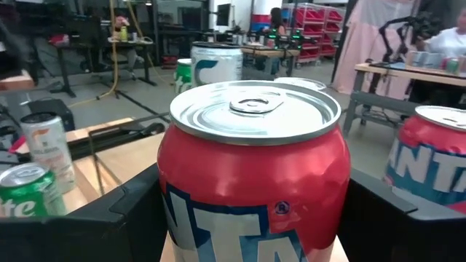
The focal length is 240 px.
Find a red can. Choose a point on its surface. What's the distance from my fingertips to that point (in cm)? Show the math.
Where the fingertips would meet: at (254, 168), depth ≈ 10.9 cm
Red can: at (255, 166), depth ≈ 5.7 cm
Forward = object depth − fingertip depth = 5.7 − 10.9 = -5.2 cm
Right of the fingertips ≈ -0.5 cm
Down from the fingertips ≈ -0.9 cm
Distance = √(forward² + right² + down²) = √((-5.2)² + (-0.5)² + (-0.9)²) = 5.3 cm
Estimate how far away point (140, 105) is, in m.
3.203
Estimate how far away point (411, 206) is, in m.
0.062
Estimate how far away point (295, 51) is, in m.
3.345
